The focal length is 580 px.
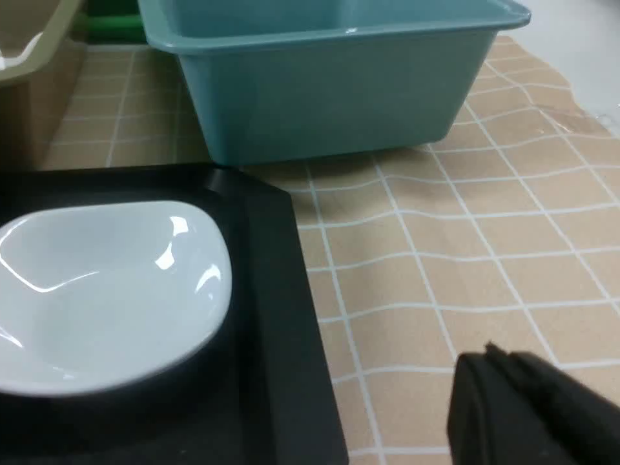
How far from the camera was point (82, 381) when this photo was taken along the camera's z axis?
246 millimetres

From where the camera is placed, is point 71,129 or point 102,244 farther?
point 71,129

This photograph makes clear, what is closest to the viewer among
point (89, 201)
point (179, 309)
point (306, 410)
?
point (306, 410)

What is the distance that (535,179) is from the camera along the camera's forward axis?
0.428m

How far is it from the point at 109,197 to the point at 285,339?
0.192 metres

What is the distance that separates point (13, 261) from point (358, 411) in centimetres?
19.4

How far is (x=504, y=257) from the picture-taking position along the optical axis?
1.178 ft

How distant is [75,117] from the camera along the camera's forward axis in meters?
0.485

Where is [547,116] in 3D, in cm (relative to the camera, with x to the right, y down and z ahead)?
(19.7, -9.6, 50.2)

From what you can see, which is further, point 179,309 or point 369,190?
point 369,190

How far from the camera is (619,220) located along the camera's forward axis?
1.280ft

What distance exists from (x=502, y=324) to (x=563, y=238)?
0.093 metres

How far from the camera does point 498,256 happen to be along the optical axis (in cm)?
36.0

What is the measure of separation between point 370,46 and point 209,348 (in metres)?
0.201

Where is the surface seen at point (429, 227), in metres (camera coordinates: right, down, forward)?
(0.077, -0.003, 0.380)

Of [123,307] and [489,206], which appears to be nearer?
[123,307]

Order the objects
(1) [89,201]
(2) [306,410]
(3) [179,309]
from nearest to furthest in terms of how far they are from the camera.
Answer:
(2) [306,410] → (3) [179,309] → (1) [89,201]

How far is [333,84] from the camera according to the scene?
366mm

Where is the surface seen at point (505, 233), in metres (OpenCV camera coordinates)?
(0.123, 0.001, 0.378)

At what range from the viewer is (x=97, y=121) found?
0.479 metres

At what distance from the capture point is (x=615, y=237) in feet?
1.235

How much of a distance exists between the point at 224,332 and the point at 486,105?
0.332 metres

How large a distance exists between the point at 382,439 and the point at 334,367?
44 millimetres
